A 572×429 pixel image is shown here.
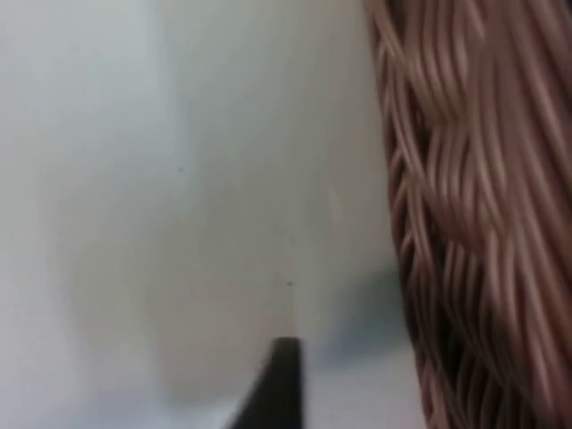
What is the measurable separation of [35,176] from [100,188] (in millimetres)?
12

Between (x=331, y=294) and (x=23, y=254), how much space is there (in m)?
0.07

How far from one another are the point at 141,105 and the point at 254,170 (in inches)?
1.06

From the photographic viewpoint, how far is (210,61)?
114 millimetres

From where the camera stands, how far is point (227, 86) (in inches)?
4.57

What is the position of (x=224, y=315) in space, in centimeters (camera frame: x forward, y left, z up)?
(12.2, 1.4, -2.0)

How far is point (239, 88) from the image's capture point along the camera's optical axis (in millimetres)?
117

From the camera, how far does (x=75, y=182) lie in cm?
10.6

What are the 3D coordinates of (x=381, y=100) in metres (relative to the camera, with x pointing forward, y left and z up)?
(0.126, -0.021, 0.029)

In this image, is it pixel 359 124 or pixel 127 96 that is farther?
pixel 359 124

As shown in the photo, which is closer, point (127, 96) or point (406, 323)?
point (127, 96)

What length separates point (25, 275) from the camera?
105mm

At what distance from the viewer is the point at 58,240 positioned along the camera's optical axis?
0.11m

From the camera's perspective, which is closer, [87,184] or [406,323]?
[87,184]

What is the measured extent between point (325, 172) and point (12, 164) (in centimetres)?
6.5

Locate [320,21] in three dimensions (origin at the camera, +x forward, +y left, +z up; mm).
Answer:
(123, -7, 45)

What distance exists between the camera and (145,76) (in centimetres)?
10.9

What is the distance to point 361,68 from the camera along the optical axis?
0.13m

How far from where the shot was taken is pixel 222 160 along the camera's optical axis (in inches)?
4.62

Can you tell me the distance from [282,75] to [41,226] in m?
0.06
